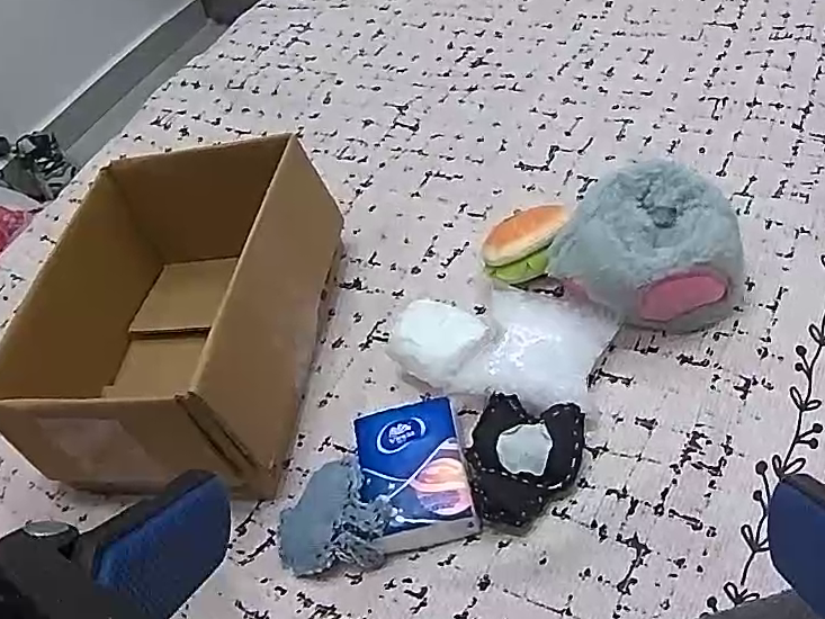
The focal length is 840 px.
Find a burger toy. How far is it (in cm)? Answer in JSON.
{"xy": [527, 240], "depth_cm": 46.1}
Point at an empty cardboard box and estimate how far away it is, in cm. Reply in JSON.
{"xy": [169, 322], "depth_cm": 52.9}
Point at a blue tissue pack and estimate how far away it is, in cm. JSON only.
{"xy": [415, 472], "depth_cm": 38.7}
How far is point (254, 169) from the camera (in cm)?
50.8
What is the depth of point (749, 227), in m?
0.481
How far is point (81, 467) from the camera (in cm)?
41.1
